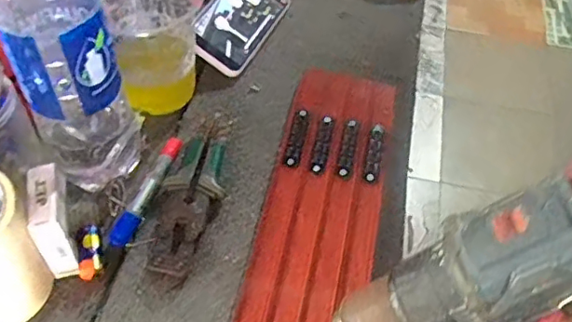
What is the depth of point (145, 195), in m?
0.577
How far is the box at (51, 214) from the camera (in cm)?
51.6
